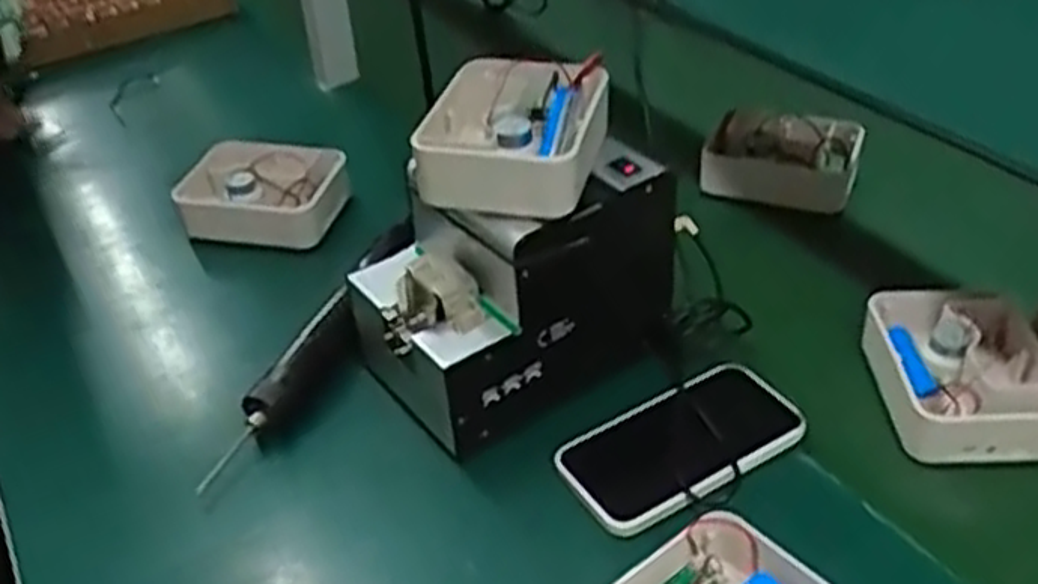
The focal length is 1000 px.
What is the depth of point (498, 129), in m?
0.59
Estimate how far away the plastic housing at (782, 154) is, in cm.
89.4
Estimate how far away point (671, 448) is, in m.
0.61
